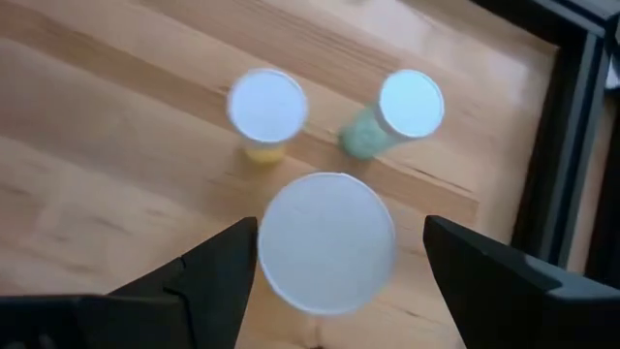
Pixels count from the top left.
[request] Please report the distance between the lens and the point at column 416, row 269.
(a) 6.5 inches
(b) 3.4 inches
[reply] a
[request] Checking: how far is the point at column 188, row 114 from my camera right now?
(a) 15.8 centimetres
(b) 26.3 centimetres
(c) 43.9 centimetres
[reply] a
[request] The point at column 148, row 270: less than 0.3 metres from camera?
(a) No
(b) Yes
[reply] b
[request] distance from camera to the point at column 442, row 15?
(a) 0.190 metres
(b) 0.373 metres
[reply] a
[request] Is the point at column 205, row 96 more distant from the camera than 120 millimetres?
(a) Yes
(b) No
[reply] a
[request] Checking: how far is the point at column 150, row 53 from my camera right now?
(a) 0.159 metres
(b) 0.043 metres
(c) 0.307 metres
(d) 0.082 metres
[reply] a
